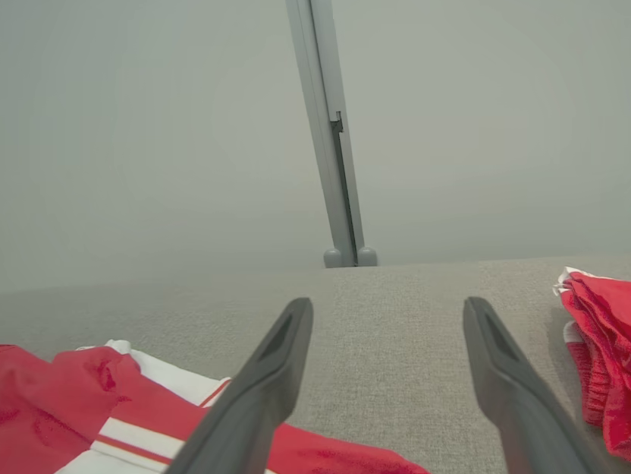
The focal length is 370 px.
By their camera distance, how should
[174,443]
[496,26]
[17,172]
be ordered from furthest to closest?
[17,172] > [496,26] > [174,443]

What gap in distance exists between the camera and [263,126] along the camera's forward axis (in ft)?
2.388

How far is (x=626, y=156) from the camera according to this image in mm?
566

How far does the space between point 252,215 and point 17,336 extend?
1.443 ft

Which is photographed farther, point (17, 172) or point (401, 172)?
point (17, 172)

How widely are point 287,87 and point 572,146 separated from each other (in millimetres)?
503

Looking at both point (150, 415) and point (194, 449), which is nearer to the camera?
point (194, 449)

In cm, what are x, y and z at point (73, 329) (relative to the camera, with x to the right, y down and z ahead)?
(-25.6, 9.9, 43.0)

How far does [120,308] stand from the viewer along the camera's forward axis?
46.0 centimetres

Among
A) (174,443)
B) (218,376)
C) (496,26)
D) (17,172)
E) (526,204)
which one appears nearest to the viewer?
(174,443)

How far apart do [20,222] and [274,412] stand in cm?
110.5

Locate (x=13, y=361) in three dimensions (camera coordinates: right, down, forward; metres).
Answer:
(-0.257, 0.108, 0.347)

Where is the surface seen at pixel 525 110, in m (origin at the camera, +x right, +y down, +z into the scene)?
(0.346, -0.212, 0.589)

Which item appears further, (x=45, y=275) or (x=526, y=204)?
(x=45, y=275)

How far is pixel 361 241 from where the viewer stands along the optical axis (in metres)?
0.774

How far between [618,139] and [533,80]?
0.587ft

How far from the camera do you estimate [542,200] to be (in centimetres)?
63.4

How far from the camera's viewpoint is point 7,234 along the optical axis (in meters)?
0.989

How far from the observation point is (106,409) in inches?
8.84

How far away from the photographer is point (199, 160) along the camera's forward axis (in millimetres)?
789

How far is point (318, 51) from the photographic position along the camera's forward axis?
26.01 inches

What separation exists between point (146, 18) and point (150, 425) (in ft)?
2.327

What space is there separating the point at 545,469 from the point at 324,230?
0.732 meters
